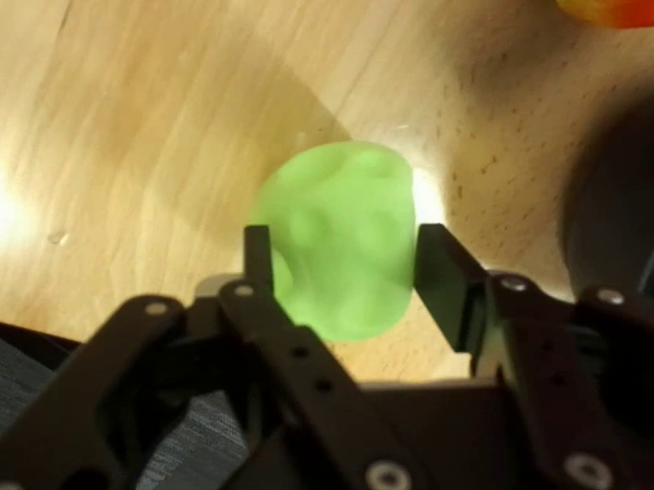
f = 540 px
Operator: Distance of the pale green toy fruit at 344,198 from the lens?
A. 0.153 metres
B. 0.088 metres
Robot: A
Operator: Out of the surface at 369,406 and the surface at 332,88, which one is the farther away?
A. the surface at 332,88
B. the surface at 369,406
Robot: A
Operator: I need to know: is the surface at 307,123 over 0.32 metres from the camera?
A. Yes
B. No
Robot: B
